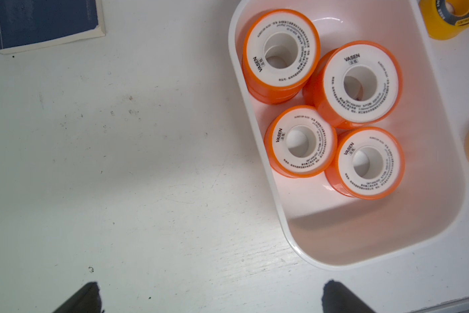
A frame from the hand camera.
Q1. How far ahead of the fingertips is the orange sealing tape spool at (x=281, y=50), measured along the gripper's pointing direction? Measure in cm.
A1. 18.9 cm in the pointing direction.

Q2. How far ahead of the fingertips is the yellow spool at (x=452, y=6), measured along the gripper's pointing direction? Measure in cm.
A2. 23.6 cm in the pointing direction.

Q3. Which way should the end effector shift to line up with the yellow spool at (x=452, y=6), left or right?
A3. That's right.

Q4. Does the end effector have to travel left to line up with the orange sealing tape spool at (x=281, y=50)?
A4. no

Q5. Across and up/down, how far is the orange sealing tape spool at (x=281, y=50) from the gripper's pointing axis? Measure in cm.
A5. Go 6.3 cm right and 8.4 cm up.

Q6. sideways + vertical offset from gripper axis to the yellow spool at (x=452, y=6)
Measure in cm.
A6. Move 26.1 cm right and 12.5 cm up.

